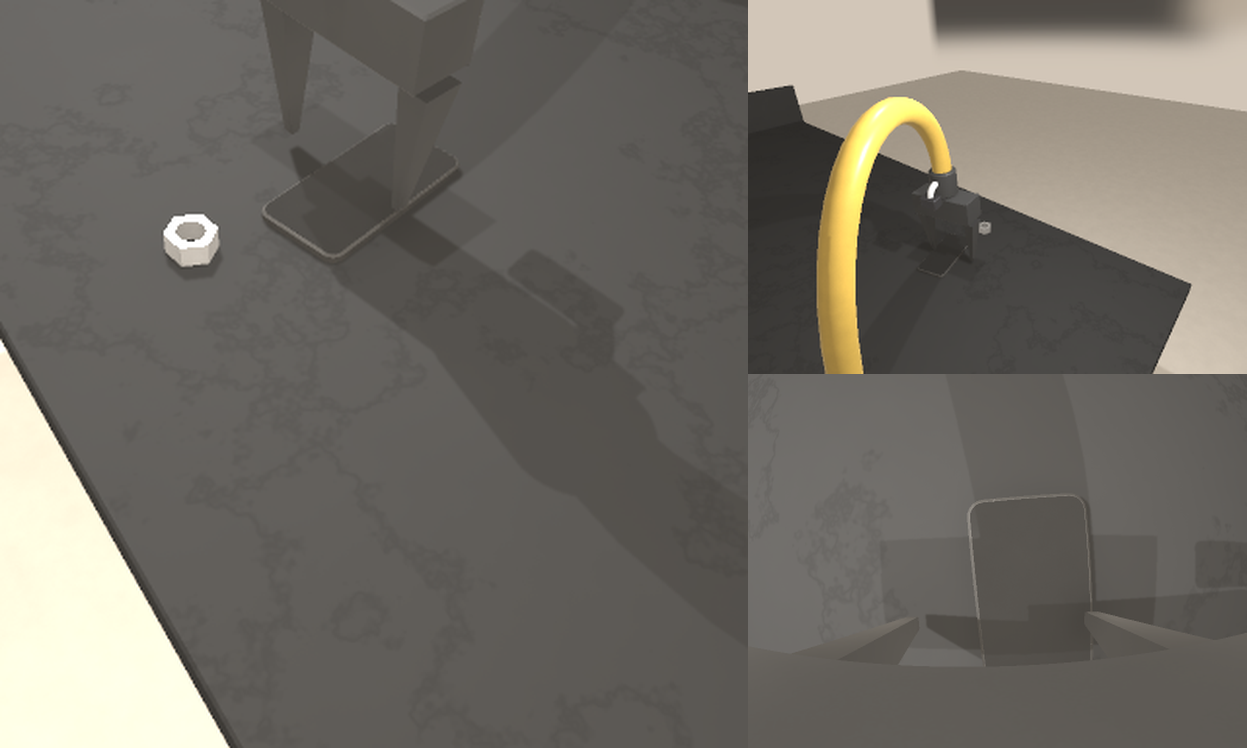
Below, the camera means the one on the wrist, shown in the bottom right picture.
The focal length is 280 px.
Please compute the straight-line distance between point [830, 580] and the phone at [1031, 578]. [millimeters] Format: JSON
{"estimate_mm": 147}

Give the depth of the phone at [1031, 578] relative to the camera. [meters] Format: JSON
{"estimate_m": 0.167}

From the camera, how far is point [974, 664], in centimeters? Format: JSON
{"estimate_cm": 18.1}

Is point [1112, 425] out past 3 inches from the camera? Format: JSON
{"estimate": true}

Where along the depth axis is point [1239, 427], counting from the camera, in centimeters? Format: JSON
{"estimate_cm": 15.9}

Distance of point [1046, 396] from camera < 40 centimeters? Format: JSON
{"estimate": true}

